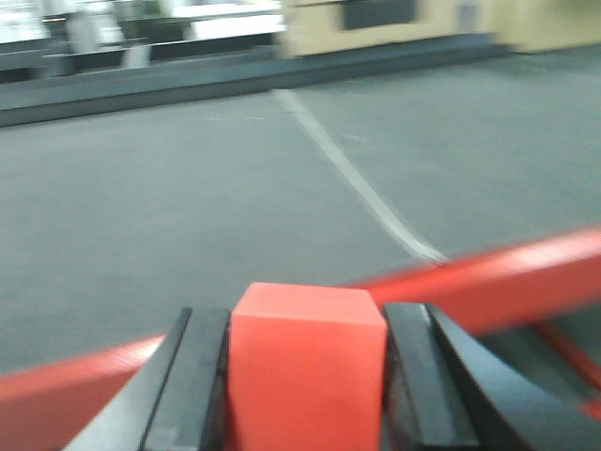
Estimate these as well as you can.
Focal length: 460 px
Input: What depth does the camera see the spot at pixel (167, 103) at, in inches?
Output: approximately 47.0 inches
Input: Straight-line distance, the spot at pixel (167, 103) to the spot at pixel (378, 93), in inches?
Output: approximately 21.7 inches
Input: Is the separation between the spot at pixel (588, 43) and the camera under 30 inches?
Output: nope
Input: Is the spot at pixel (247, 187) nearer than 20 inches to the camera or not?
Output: nope
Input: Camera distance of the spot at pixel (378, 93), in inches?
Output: approximately 48.7 inches
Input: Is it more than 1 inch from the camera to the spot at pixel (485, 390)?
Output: yep
